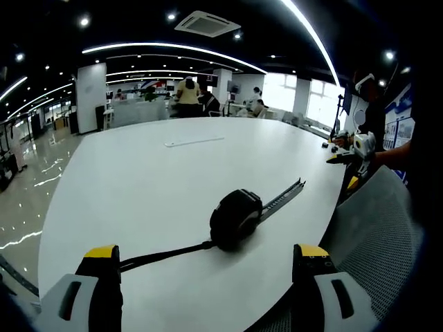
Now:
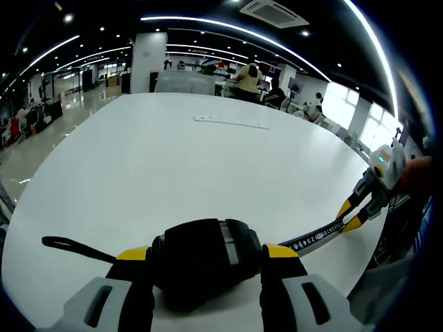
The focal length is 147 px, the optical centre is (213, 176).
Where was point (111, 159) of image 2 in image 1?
[122, 192]
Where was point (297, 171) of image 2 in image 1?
[257, 163]
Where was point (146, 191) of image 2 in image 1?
[168, 205]
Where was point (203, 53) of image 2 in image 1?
[141, 76]
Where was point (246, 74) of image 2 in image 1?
[184, 88]
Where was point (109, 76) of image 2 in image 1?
[55, 118]
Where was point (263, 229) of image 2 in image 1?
hidden
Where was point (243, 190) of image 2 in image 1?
[228, 185]
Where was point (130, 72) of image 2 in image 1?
[76, 111]
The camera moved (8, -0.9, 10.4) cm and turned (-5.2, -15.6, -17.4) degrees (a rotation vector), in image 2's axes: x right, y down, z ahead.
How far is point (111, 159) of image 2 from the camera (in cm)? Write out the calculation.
Match in image 1: (122, 192)
Lens distortion: too large to triangulate
Depth by eye ~ 24.5 cm
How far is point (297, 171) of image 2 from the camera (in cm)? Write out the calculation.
Match in image 1: (257, 163)
Lens distortion: too large to triangulate
Depth by eye ~ 33.3 cm
